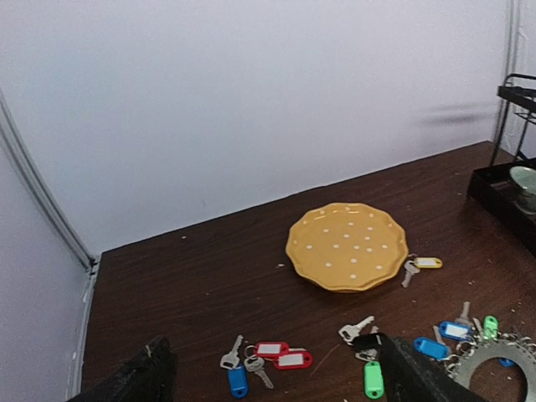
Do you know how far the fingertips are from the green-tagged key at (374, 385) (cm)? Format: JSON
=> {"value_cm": 26.3}
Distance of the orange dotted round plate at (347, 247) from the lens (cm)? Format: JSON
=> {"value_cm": 44.7}
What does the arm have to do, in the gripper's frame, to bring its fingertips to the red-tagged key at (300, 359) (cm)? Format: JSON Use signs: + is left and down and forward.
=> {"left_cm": -2.7, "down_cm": 21.7, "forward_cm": 14.7}
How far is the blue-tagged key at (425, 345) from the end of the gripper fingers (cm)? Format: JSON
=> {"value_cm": 30.3}
